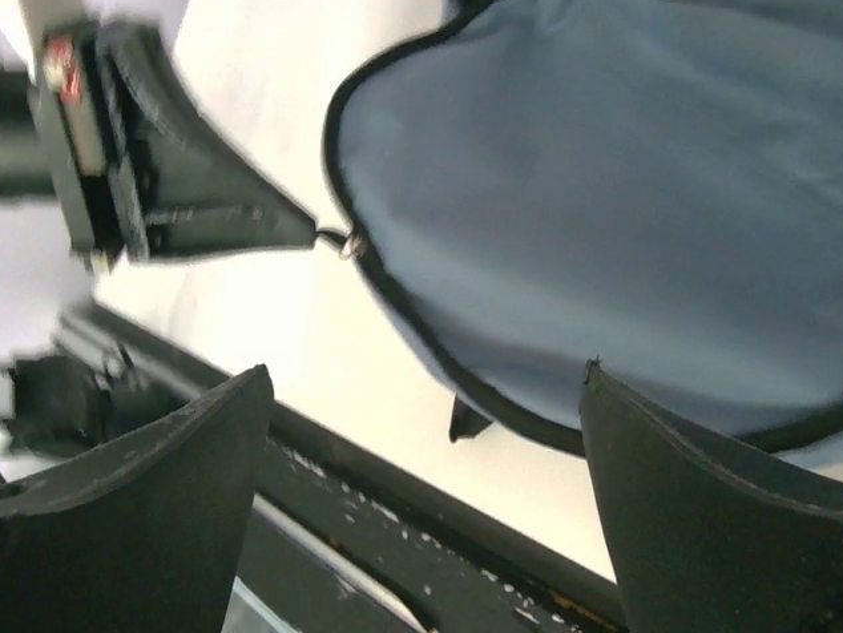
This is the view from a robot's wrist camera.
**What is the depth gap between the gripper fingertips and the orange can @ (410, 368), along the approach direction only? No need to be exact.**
I can't spot any orange can.

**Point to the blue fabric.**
(686, 194)

